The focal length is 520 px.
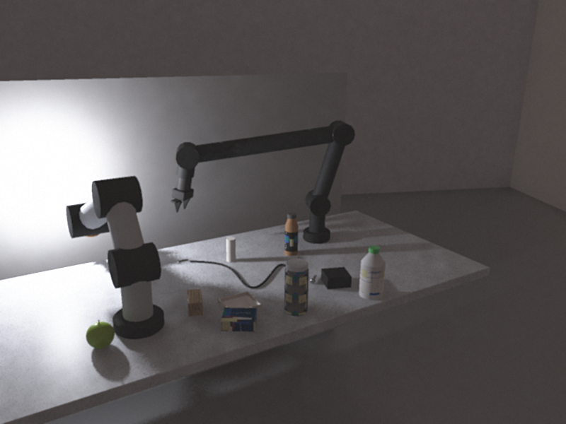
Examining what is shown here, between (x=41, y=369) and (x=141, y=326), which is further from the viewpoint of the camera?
(x=141, y=326)

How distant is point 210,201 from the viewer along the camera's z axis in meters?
1.969

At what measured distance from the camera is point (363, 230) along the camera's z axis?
1.987m

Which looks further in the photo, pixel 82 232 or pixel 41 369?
pixel 82 232

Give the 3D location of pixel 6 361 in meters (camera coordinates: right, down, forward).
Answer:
(-0.615, 0.333, 1.155)

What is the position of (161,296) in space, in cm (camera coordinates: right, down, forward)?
(-34.0, 23.7, 145.5)

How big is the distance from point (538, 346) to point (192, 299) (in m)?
1.790

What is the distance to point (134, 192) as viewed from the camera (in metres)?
1.273

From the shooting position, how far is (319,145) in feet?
7.111

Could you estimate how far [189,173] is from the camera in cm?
169.9

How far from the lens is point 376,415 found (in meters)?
1.936

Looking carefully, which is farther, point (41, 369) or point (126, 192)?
point (126, 192)

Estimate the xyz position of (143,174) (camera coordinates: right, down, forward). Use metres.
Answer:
(-0.483, -0.131, 1.802)

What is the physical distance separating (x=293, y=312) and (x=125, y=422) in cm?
94.5

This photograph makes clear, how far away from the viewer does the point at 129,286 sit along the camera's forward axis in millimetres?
1228

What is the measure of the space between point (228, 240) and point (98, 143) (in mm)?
531

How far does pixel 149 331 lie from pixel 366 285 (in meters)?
0.591

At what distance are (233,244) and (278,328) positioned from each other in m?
0.438

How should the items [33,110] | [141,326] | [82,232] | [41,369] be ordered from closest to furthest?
[41,369], [141,326], [82,232], [33,110]

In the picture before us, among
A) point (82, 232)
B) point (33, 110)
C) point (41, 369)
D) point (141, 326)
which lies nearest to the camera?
point (41, 369)

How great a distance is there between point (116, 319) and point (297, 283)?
0.454m

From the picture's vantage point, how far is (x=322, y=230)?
185.6 cm

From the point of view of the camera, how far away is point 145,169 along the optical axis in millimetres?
1800
